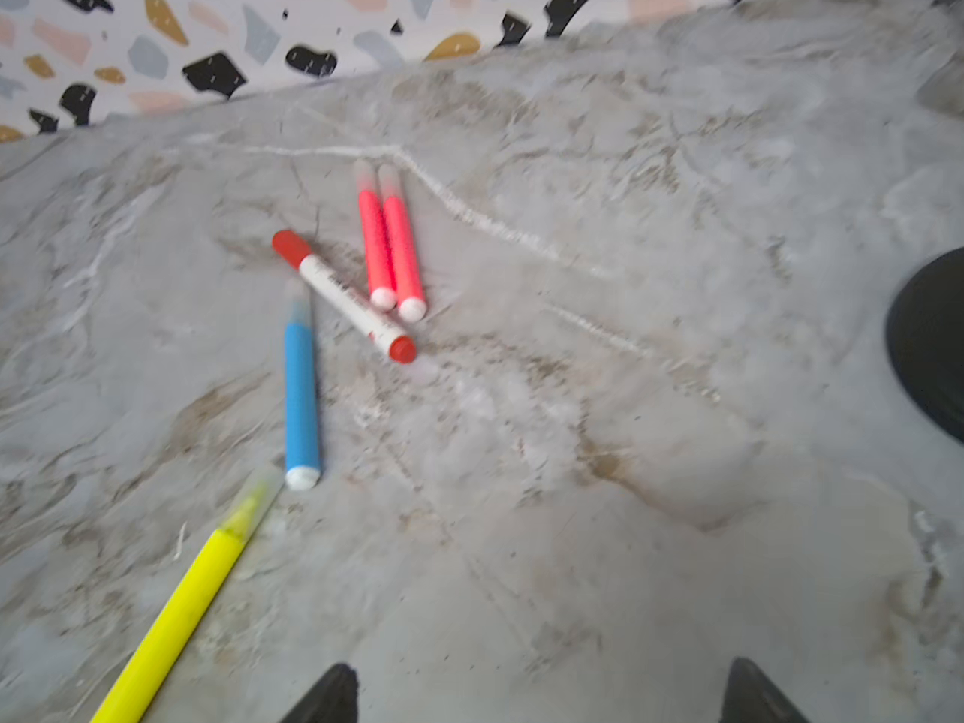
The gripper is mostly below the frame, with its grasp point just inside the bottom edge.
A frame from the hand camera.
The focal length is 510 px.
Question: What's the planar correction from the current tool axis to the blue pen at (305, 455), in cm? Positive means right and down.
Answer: -12.1, 4.8

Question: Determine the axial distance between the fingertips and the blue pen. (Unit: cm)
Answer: 15.2

